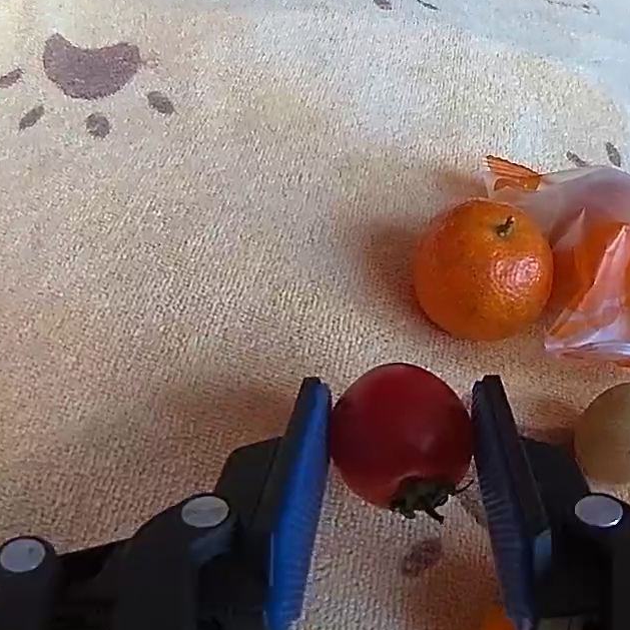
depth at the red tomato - 111 mm
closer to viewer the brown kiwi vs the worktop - the brown kiwi
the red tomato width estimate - 29 mm
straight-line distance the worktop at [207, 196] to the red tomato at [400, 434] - 106 mm
